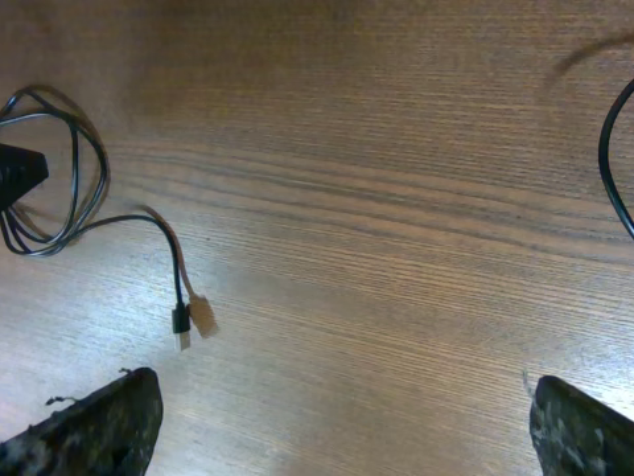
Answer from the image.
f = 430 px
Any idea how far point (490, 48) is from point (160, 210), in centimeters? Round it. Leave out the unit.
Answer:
23
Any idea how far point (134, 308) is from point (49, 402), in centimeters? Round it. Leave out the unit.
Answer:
16
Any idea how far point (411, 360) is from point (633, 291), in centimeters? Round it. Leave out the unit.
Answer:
12
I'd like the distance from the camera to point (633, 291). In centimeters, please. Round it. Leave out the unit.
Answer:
19
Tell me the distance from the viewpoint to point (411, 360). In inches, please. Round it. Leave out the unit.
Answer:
10
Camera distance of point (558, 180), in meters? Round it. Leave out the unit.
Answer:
0.20
